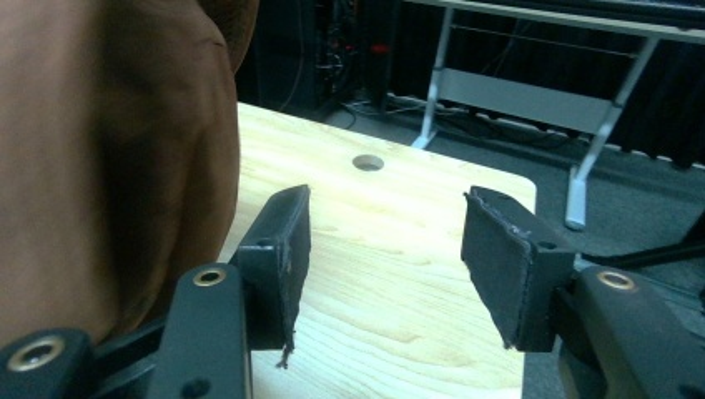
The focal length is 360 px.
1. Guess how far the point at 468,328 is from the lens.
That's 34.5 centimeters.
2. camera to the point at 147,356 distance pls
Looks like 6.2 centimeters.
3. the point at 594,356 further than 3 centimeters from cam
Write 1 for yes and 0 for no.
1
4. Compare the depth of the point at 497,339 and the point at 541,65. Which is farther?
The point at 541,65 is deeper.
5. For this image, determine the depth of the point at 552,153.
It's 192.6 centimeters away.
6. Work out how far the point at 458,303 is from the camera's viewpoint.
Its depth is about 36.8 centimeters.
